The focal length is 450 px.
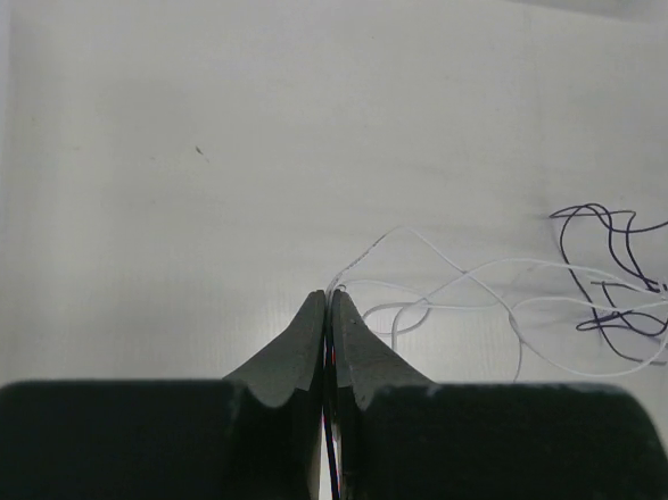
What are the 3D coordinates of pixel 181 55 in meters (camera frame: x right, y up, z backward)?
(-0.122, 0.154, -0.349)

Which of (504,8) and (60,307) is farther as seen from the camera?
(504,8)

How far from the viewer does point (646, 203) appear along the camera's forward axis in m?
0.430

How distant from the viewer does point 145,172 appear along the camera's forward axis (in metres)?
0.326

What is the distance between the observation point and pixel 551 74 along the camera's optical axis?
432mm

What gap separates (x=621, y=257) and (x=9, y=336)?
0.496 metres

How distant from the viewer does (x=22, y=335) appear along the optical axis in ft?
0.946

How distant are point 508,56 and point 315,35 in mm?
187

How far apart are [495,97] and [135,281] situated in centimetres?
34.6

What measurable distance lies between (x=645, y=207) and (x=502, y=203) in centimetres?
15.8

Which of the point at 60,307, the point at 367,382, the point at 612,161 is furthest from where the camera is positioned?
the point at 612,161

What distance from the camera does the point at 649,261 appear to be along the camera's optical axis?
417 millimetres

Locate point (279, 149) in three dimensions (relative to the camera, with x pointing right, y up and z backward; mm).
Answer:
(-46, 79, -352)

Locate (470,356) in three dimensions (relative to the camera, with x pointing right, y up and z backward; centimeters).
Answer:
(10.7, -8.5, -35.7)

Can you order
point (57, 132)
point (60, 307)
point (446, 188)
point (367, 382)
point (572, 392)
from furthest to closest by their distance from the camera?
point (446, 188), point (57, 132), point (60, 307), point (367, 382), point (572, 392)

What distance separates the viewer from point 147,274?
313 millimetres

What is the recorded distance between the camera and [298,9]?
0.381 m

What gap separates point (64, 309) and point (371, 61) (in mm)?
310

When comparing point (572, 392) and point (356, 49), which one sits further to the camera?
point (356, 49)

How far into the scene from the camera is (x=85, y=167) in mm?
317

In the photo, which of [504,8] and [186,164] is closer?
[186,164]

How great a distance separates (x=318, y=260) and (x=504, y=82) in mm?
250

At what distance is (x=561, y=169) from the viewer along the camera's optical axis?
413 mm
